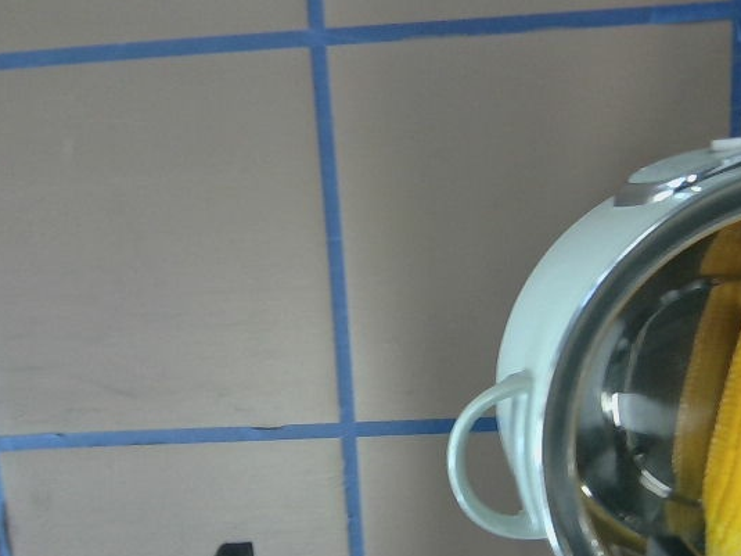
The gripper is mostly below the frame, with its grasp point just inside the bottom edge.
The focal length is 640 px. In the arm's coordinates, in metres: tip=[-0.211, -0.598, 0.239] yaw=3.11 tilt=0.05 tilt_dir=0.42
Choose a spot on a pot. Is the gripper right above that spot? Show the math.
Pot: at (600, 334)
Going straight down, the gripper lands at: (433, 367)
Offset right in the image ≈ 0.069 m
Offset up in the image ≈ 0.038 m
Image right, in the arm's axes = (cos(yaw), sin(yaw)) = (cos(3.11), sin(3.11)) = (-1.000, 0.032)
Image up, in the arm's axes = (-sin(yaw), cos(yaw)) = (-0.032, -1.000)
Move = offset right × image right + offset up × image up = 0.069 × (-1.000, 0.032) + 0.038 × (-0.032, -1.000) = (-0.070, -0.036) m
Target = tip + move = (-0.211, -0.598) + (-0.070, -0.036) = (-0.281, -0.634) m
Length of the move = √((-0.070)² + (-0.036)²) = 0.079 m
Lined up (within 0.02 m)? 0.079 ≥ 0.02, so no
